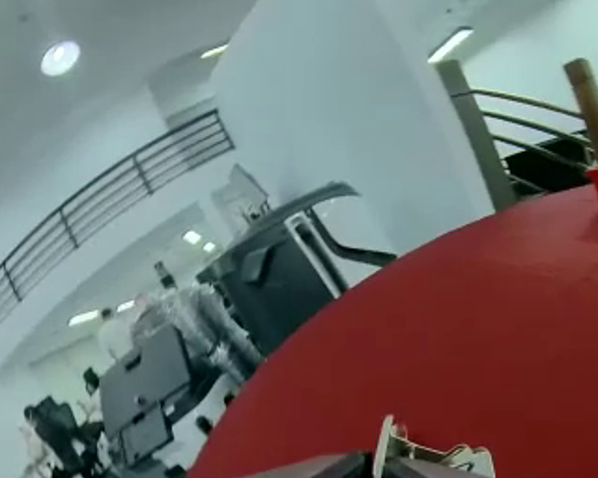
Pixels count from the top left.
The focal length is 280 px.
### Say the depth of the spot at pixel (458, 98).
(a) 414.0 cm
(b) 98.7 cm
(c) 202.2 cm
(b)

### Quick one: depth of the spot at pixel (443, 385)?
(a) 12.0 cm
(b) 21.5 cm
(b)

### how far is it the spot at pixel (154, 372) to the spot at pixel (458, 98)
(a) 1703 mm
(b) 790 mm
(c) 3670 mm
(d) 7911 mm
(a)

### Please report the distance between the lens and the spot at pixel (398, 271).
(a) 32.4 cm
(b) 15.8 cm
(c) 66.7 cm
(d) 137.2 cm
(c)

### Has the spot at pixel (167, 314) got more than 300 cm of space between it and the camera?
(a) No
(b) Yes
(a)

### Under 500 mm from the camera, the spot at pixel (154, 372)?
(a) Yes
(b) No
(b)

